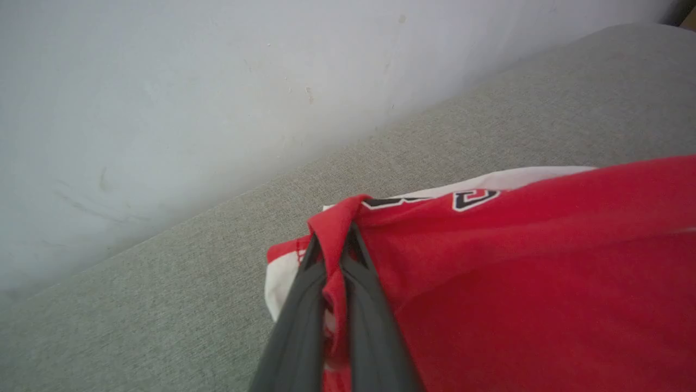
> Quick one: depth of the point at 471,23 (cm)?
33.1 cm
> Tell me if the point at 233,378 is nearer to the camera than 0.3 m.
yes
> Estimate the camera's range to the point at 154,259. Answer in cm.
19.6 cm
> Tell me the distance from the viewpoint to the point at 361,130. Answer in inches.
15.0 in
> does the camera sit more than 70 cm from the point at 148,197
no
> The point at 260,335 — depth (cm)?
15.0 cm
